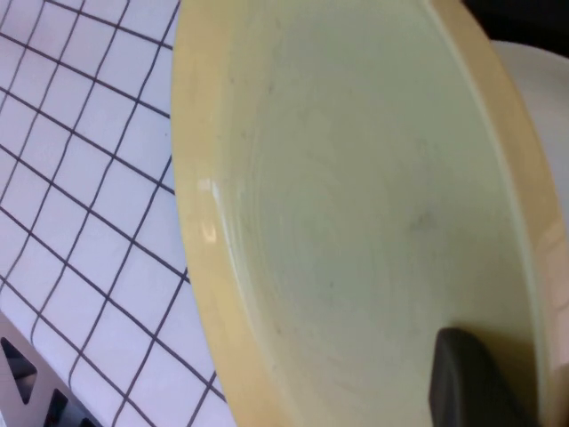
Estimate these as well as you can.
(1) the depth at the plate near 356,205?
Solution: 17.3 cm
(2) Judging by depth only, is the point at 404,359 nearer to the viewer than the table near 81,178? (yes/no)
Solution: yes
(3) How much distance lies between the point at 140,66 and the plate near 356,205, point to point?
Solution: 25.0 cm
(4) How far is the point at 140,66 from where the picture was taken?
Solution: 36.9 cm
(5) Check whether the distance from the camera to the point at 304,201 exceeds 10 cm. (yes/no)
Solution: yes
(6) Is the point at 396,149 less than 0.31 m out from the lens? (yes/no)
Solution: yes
